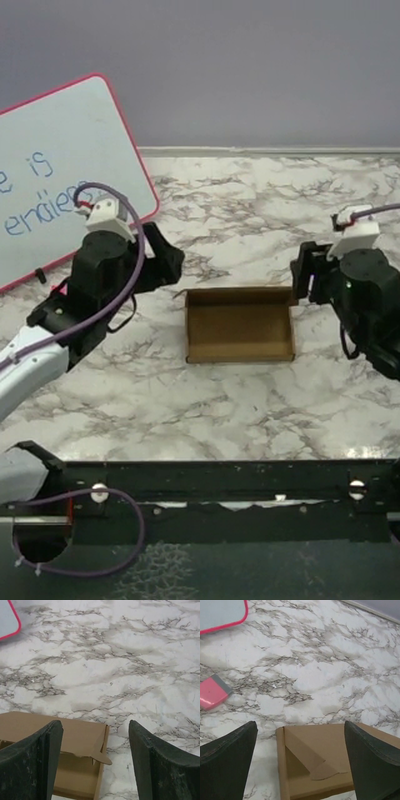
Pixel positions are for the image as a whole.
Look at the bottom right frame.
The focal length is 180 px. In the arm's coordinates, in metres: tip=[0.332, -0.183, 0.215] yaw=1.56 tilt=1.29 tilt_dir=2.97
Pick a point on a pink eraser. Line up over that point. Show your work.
Pink eraser: pixel (210, 693)
Spot straight below the gripper: (248, 750)
Gap right in the image ~ -0.075 m
Gap up in the image ~ 0.082 m
Image right, in the arm's axes = (cos(yaw), sin(yaw)) = (cos(1.56), sin(1.56)) = (0.011, 1.000)
Image up, in the arm's axes = (-sin(yaw), cos(yaw)) = (-1.000, 0.011)
Move = gap right * image right + gap up * image up = -0.075 * (0.011, 1.000) + 0.082 * (-1.000, 0.011) = (-0.083, -0.074) m
New position = tip + move = (0.332, -0.183) + (-0.083, -0.074) = (0.249, -0.257) m
Length of the move = sqrt((-0.083)**2 + (-0.074)**2) = 0.111 m
Lined up before the move (within 0.02 m)? 0.111 >= 0.02, so no
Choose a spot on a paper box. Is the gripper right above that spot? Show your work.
Paper box: pixel (318, 767)
Spot straight below the gripper: (248, 750)
Gap right in the image ~ 0.054 m
Gap up in the image ~ -0.030 m
Image right, in the arm's axes = (cos(yaw), sin(yaw)) = (cos(1.56), sin(1.56)) = (0.011, 1.000)
Image up, in the arm's axes = (-sin(yaw), cos(yaw)) = (-1.000, 0.011)
Move = gap right * image right + gap up * image up = 0.054 * (0.011, 1.000) + (-0.030) * (-1.000, 0.011) = (0.031, 0.054) m
New position = tip + move = (0.332, -0.183) + (0.031, 0.054) = (0.363, -0.129) m
Length of the move = sqrt(0.031**2 + 0.054**2) = 0.062 m
Lined up (within 0.02 m)? 0.062 >= 0.02, so no
